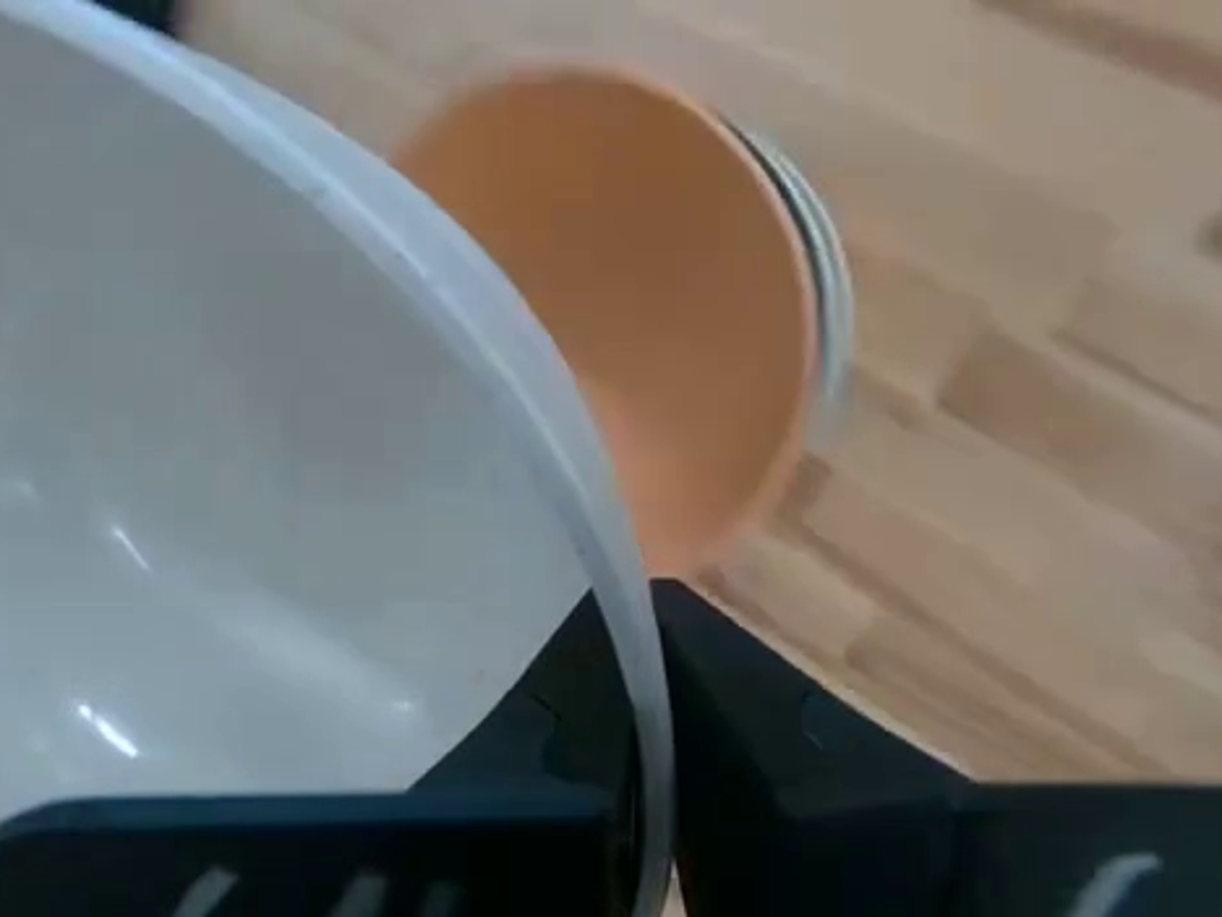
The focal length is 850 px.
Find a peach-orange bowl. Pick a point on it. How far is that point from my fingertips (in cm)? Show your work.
Where the fingertips would meet: pixel (648, 615), depth ≈ 10.9 cm
Peach-orange bowl: pixel (599, 181), depth ≈ 23.8 cm
Ahead = object depth - fingertip depth = 23.8 - 10.9 = 12.9 cm
Right of the fingertips ≈ -0.1 cm
Down from the fingertips ≈ -10.0 cm
Distance = √(ahead² + right² + down²) = √(12.9² + (-0.1)² + (-10.0)²) = 16.3 cm
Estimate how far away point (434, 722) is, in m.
0.138
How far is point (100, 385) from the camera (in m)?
0.141
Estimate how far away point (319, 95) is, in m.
0.475
